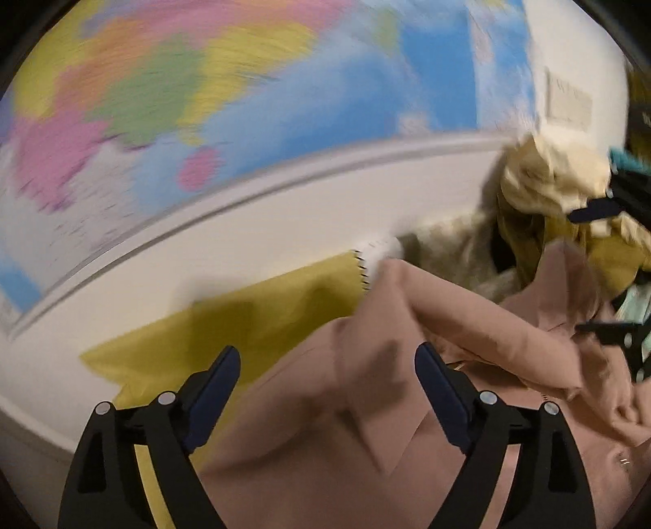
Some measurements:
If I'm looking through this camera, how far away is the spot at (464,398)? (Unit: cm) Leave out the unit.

7.1

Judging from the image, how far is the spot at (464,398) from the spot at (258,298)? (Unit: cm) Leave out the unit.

20.9

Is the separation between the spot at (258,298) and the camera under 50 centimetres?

Yes

